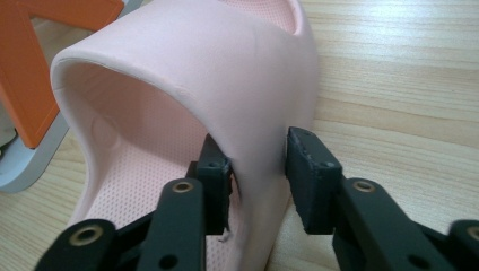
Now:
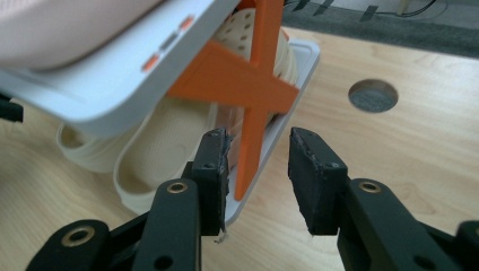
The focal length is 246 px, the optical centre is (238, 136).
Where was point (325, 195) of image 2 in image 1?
on the gripper
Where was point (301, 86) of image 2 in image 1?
[128, 0]
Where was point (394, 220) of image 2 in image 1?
on the gripper
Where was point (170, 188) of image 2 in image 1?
on the gripper
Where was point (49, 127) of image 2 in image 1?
out of view
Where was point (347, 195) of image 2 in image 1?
on the gripper
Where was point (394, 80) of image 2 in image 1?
out of view
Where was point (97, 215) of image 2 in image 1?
out of view
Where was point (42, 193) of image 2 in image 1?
out of view
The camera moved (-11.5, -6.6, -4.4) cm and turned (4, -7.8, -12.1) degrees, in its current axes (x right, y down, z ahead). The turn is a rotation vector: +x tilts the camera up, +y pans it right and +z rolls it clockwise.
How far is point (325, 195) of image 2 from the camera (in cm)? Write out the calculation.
In image 1: it moves with the camera, so can't triangulate
Depth ≈ 7.7 cm
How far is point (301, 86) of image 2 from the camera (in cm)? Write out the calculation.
In image 1: (128, 0)
Lens distortion: small
With the camera's turn undone = (128, 0) rotated by (-4, 7.8, 12.1) degrees = (195, 12)
Shift in x = 195 − 301 = -106 px
Pixels from centre = 195 − 238 = -43 px
Depth = (focal length × move right − pixels from centre × move ahead) ÷ shift = (246 × (-11.5) − (-43) × (-4.4)) ÷ (-106) = (-2829 − 189.2) ÷ (-106) = -3018.2 ÷ (-106) = 28.5 cm
